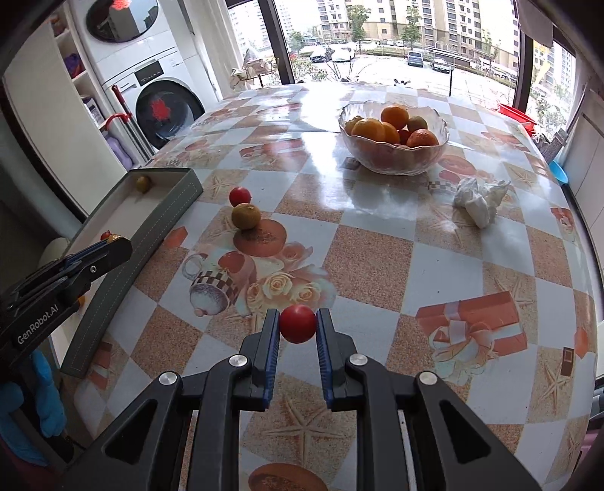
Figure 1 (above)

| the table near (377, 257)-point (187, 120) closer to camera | the table near (377, 257) |
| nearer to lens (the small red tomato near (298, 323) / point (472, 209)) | the small red tomato near (298, 323) |
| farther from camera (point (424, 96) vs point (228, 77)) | point (228, 77) |
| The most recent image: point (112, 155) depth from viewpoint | 26.2 inches |
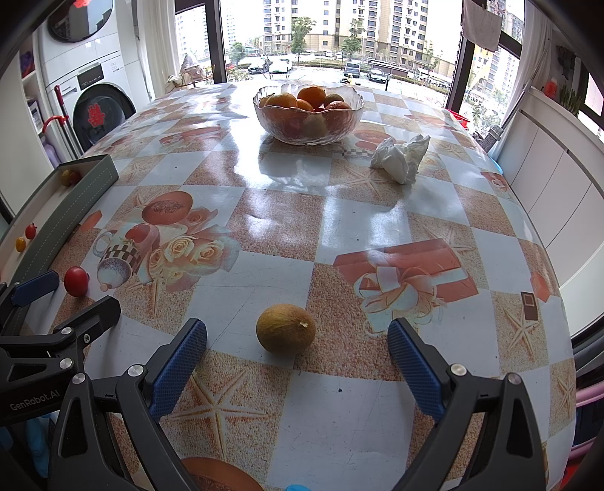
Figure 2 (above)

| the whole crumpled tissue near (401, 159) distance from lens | 6.4 inches |
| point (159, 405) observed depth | 2.2 inches |
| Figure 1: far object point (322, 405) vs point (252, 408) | point (322, 405) |
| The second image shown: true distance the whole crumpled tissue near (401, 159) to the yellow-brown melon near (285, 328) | 6.2 inches |
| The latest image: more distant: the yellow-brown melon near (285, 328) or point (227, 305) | point (227, 305) |
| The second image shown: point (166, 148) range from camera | 9.5 inches |
